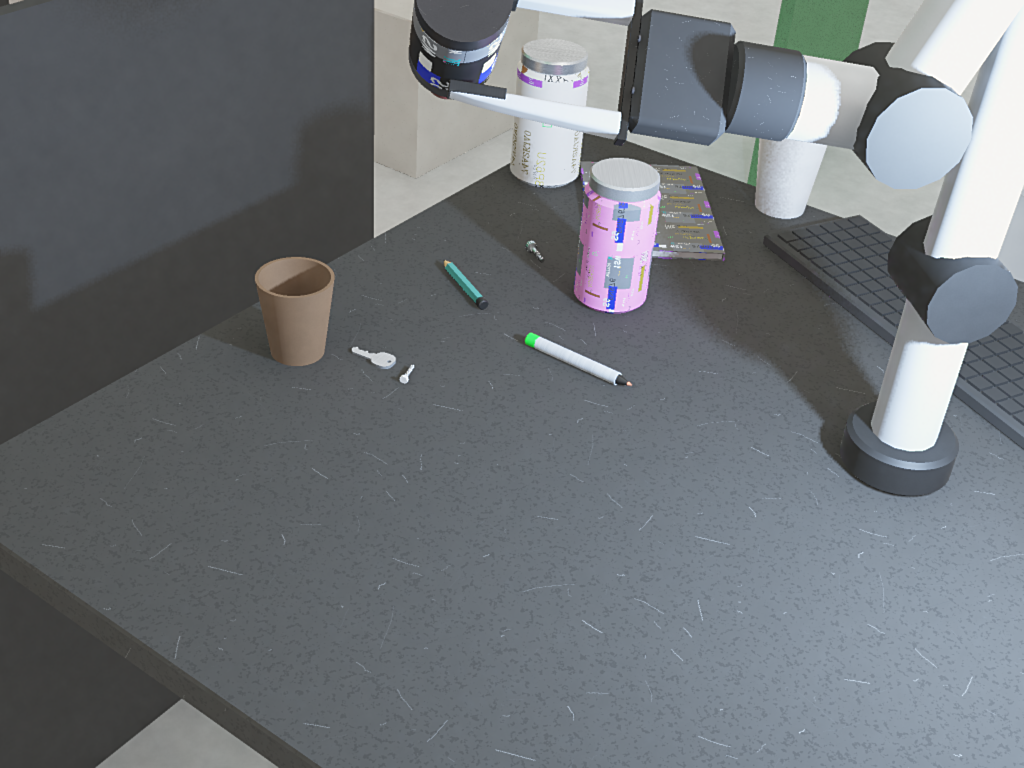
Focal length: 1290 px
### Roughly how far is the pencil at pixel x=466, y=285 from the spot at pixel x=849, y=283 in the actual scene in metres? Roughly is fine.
0.4 m

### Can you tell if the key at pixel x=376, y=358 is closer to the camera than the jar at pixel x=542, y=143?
yes

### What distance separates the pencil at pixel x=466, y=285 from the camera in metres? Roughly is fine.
1.3 m

